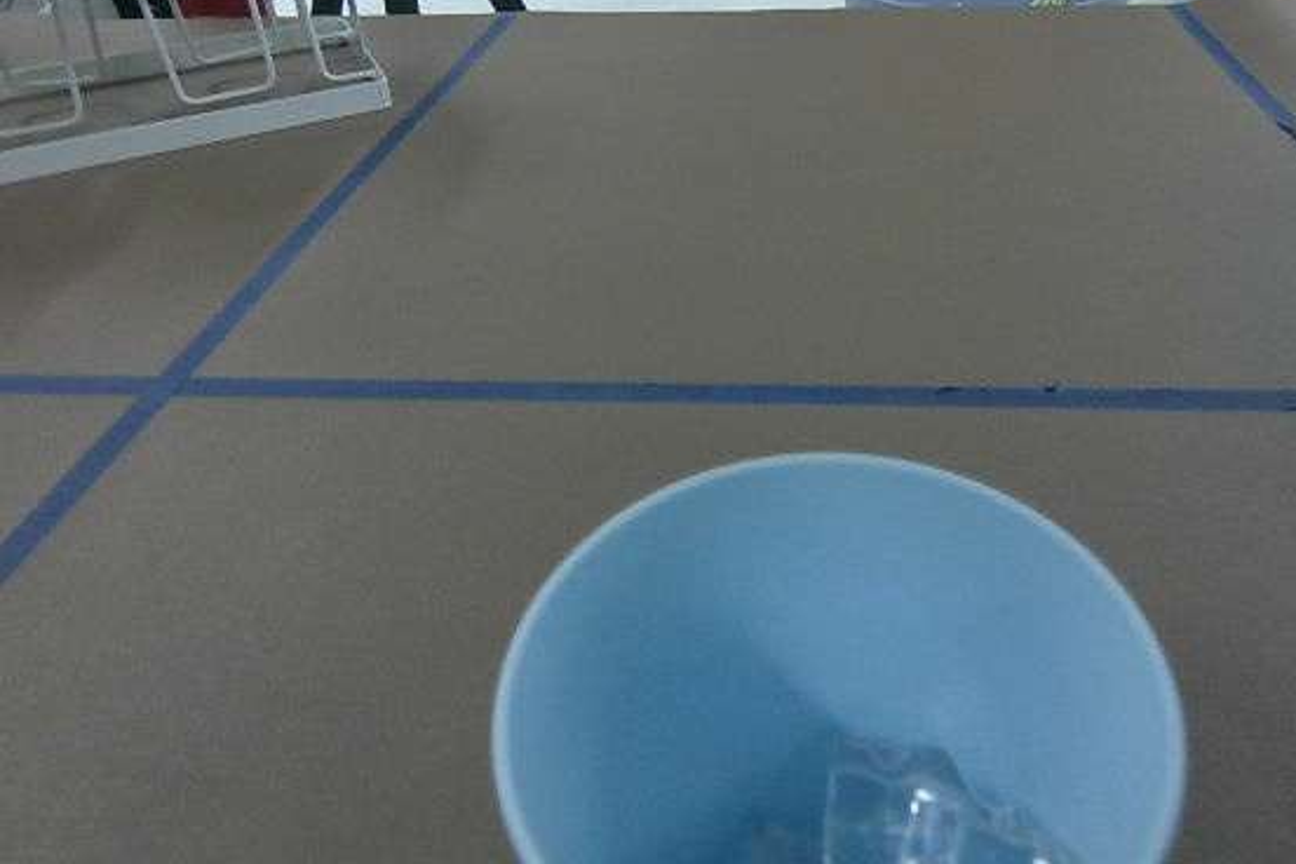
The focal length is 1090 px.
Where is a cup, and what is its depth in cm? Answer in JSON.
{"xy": [780, 606], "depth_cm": 16.5}
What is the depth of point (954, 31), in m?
0.615
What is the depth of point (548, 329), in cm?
35.7
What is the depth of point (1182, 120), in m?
0.490
